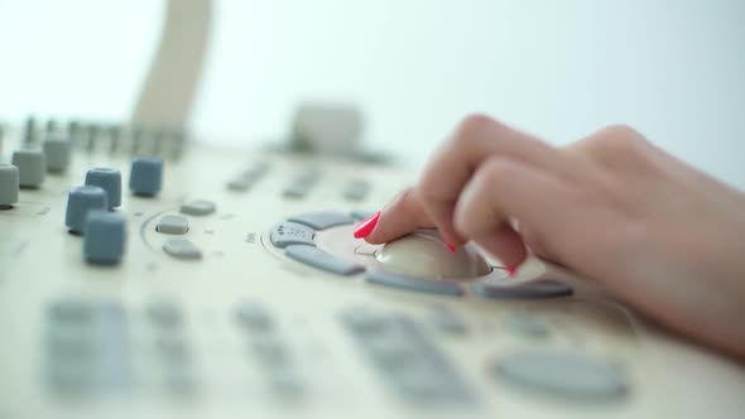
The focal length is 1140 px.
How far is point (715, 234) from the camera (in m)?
0.477
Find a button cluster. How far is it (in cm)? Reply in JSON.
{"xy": [407, 359], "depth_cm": 41.6}
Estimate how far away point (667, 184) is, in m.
0.492
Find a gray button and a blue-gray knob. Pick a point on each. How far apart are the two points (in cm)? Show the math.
Gray button: pixel (563, 375), depth: about 41.3 cm
Blue-gray knob: pixel (104, 237), depth: about 48.2 cm
Offset across the image: about 18.9 cm
Depth offset = 48.2 - 41.3 = 6.9 cm
Distance = sqrt(offset across the image^2 + depth offset^2) = sqrt(18.9^2 + 6.9^2) = 20.1 cm
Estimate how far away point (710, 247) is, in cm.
47.2
